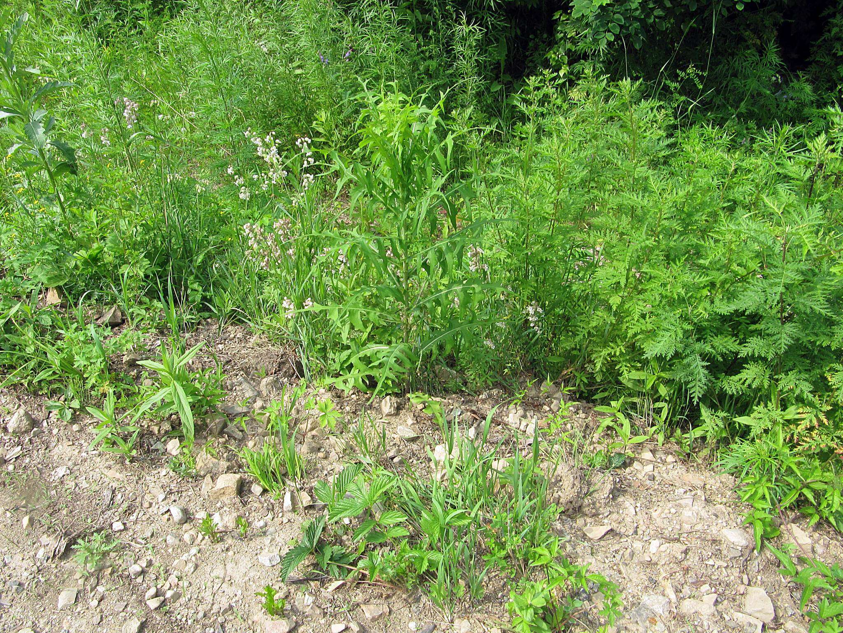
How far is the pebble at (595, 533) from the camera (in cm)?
247.3
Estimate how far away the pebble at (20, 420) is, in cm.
276.8
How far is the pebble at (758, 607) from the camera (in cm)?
223.0
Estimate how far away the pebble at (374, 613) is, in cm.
216.0
